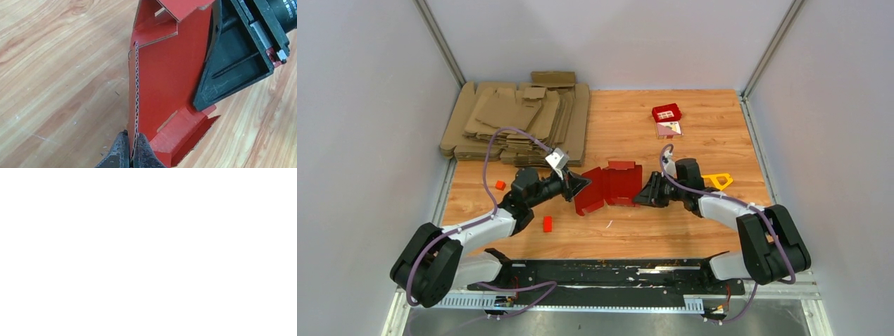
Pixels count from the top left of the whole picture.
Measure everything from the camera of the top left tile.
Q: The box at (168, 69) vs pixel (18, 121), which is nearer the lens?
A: the box at (168, 69)
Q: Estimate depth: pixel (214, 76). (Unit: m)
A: ~0.276 m
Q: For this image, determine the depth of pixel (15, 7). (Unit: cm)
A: ~35.5 cm
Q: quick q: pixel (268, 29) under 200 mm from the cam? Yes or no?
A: no
